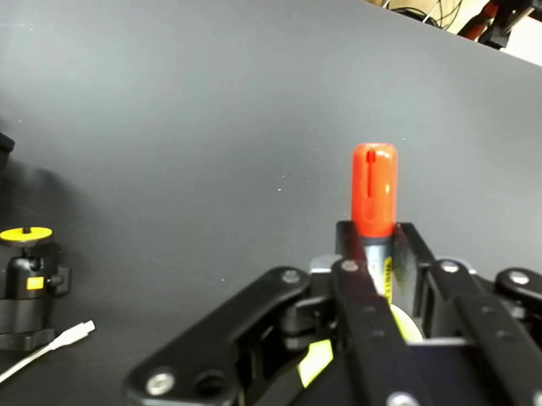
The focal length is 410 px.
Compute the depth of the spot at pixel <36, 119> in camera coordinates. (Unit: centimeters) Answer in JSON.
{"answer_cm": 38.8}

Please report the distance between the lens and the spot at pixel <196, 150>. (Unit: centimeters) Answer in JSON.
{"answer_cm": 38.8}

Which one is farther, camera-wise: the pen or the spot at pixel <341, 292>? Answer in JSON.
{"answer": "pen"}

